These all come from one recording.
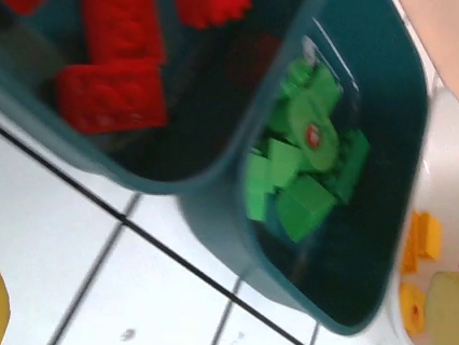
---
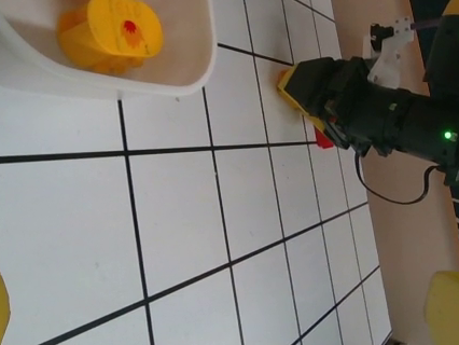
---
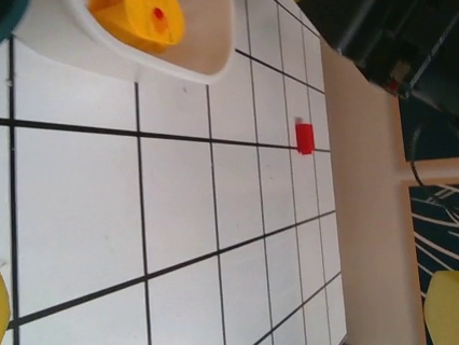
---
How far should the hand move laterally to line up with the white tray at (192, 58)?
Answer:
left by 0.6 inches
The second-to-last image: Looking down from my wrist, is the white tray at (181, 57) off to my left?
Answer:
yep
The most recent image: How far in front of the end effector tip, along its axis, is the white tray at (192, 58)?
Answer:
8.9 inches
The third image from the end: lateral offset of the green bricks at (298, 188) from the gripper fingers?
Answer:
right by 2.4 inches
